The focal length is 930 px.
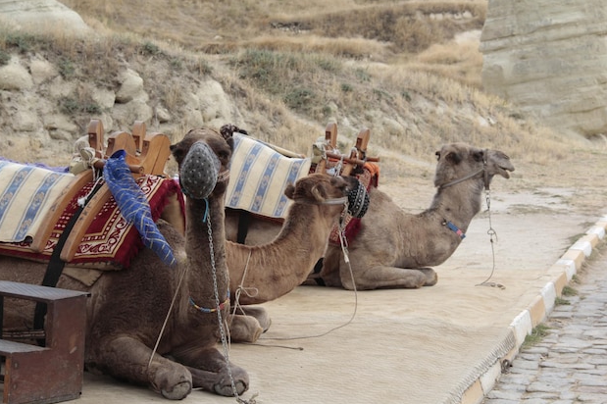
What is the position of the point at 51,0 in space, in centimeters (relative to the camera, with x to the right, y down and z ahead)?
(-688, -550, 2547)

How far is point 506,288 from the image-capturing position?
9274mm

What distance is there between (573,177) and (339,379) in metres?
18.4

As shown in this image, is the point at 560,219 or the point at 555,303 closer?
the point at 555,303

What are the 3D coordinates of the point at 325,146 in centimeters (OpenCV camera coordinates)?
(20, -50, 848)

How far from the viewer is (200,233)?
464 centimetres

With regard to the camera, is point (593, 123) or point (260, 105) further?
point (593, 123)

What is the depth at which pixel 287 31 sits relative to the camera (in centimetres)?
5141

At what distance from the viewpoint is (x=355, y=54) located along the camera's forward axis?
4516 centimetres

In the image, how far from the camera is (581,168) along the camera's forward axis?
25364mm

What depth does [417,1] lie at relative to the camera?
55.9 m

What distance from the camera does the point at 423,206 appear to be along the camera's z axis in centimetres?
1688

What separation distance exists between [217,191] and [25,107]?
16.4 m

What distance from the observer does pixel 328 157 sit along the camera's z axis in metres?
8.66

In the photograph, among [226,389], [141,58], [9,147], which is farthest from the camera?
[141,58]

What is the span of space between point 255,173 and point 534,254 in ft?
16.0

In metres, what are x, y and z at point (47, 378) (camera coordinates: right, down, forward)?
(-1.28, 0.88, 4.65)

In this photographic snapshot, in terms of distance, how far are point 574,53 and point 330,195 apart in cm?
2953

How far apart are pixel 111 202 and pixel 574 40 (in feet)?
101

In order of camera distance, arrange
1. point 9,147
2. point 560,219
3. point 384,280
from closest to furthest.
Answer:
point 384,280
point 560,219
point 9,147

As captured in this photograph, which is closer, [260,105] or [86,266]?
[86,266]

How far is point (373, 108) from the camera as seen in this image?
28424 mm

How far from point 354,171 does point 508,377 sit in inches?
115
